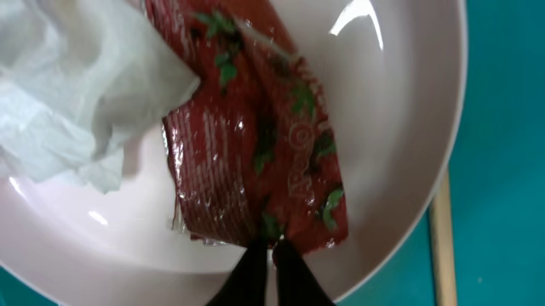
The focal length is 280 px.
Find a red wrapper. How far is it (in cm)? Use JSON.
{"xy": [254, 164], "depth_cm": 9.0}
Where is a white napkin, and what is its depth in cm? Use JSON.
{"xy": [95, 79], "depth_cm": 8.0}
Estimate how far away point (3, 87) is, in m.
0.08
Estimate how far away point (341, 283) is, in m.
0.10
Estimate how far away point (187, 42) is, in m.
0.08
